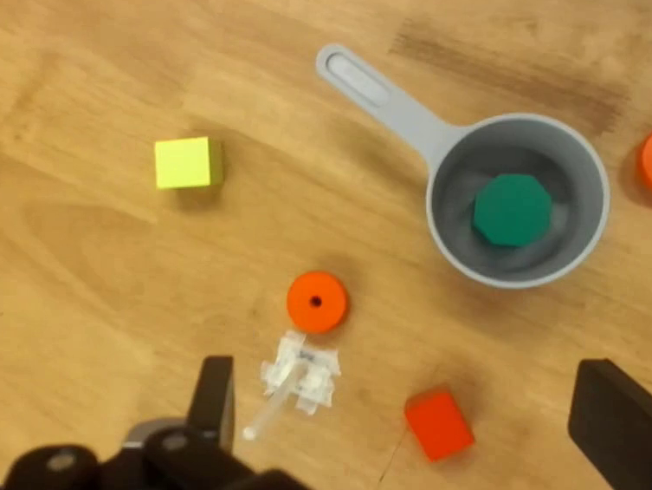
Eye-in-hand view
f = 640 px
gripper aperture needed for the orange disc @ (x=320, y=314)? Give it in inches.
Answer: Around 1.5 inches
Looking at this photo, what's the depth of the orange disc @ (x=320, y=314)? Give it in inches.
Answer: Around 14.8 inches
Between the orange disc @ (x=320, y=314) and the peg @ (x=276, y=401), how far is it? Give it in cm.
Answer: Around 6.2 centimetres
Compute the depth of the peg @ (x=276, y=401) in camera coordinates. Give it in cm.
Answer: Around 34.3 centimetres
